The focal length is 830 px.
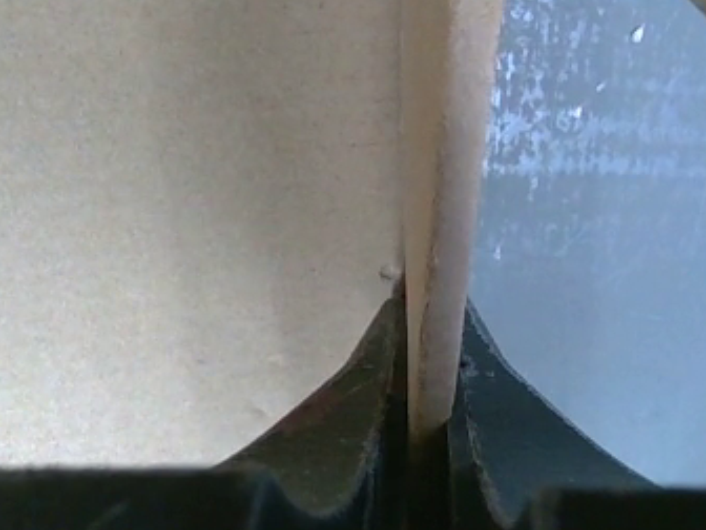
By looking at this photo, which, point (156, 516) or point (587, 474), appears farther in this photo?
point (587, 474)

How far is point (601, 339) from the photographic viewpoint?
163mm

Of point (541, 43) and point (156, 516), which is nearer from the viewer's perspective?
point (156, 516)

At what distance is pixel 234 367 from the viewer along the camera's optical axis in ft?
0.51

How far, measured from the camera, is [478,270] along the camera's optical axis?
0.15 m

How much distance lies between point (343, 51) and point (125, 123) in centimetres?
3.6

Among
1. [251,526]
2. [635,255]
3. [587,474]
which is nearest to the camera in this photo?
[251,526]

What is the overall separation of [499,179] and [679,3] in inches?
1.74

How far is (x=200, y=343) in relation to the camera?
15.1cm

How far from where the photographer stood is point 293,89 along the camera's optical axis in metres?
0.13

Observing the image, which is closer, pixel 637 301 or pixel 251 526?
pixel 251 526

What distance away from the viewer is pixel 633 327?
0.535ft

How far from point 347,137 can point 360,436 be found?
0.06 meters

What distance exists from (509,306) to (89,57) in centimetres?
8.5

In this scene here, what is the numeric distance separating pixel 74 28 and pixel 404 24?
5.0 centimetres

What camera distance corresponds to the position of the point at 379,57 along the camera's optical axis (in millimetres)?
133

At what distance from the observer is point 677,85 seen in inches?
5.58

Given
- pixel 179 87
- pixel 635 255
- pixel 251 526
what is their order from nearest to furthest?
pixel 251 526, pixel 179 87, pixel 635 255

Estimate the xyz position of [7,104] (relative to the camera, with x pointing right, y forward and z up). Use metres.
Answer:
(-0.052, 0.130, 0.025)

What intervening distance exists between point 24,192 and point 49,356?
0.03 metres

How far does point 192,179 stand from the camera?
0.455 feet

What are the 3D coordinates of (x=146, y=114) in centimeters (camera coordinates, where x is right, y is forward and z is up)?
(-3.2, 13.3, 2.4)

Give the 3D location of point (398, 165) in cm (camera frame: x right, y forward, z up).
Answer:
(0.8, 14.0, 1.7)
